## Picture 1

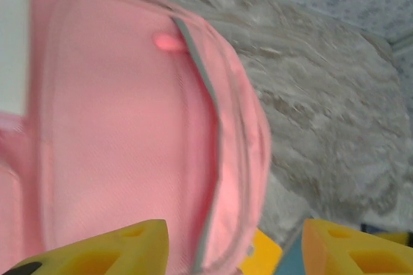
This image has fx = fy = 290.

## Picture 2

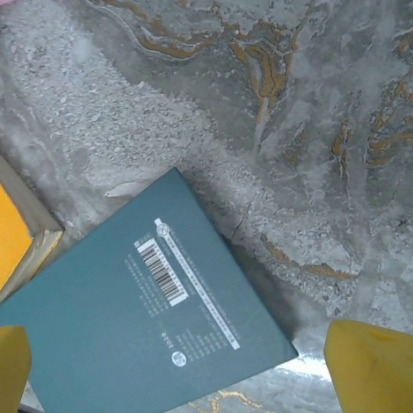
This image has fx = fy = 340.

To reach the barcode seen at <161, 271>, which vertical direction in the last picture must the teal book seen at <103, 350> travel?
up

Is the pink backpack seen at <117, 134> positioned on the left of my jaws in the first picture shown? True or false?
True.

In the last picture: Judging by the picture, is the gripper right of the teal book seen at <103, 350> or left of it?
right

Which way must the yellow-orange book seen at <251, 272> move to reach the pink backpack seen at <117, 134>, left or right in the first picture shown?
left

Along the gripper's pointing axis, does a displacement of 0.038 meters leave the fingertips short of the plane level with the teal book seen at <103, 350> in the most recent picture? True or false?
True.

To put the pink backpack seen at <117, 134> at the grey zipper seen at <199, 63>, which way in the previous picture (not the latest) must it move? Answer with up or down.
up

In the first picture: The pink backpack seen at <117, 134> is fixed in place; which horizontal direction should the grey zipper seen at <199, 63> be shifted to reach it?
left

